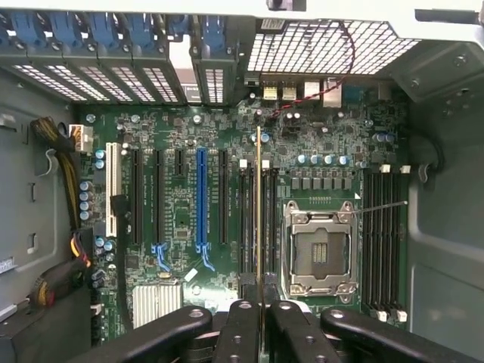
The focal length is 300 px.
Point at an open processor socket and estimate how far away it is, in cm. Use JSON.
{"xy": [318, 254], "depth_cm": 29.3}
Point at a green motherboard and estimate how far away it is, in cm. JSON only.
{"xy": [181, 219], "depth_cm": 28.7}
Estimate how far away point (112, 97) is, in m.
0.26
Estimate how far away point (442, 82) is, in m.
0.21
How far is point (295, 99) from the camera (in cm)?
27.6
